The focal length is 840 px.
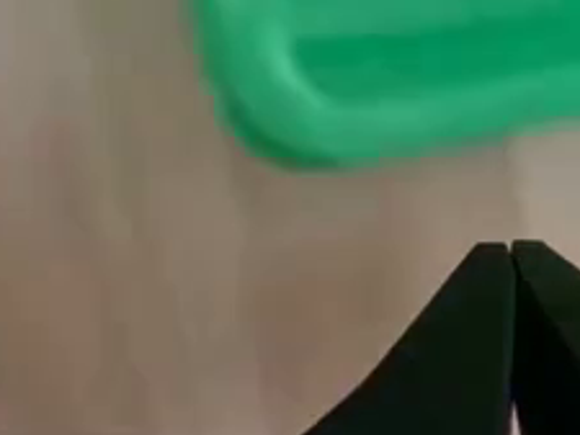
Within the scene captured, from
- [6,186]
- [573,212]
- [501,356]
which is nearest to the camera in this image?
[501,356]

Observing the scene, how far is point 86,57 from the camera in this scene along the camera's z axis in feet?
0.371

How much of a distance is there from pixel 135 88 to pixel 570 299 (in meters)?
0.063

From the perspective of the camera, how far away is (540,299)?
0.085m

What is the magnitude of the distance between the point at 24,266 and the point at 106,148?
1.8 centimetres

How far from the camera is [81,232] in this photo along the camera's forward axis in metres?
0.114

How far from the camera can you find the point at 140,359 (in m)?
0.116

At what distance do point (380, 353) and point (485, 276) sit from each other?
0.121 ft

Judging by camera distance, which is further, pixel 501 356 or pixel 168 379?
pixel 168 379

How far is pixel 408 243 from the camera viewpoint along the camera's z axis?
0.126 meters

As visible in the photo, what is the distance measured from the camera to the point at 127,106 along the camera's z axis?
0.376 ft

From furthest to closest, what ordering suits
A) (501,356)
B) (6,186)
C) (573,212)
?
(573,212)
(6,186)
(501,356)

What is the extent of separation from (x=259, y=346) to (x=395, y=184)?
0.100 feet

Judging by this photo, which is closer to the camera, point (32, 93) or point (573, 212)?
point (32, 93)

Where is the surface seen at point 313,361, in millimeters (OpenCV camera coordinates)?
(4, 20, 123)

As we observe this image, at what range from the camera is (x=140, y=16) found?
4.52 inches

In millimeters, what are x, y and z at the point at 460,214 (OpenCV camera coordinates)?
(27, 0, 129)

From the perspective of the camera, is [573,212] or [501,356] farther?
[573,212]

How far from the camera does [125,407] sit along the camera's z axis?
11.6 centimetres

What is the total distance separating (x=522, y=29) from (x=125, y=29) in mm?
61

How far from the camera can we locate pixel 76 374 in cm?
11.4

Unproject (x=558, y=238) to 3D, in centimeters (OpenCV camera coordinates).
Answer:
(4.4, 0.4, 13.4)
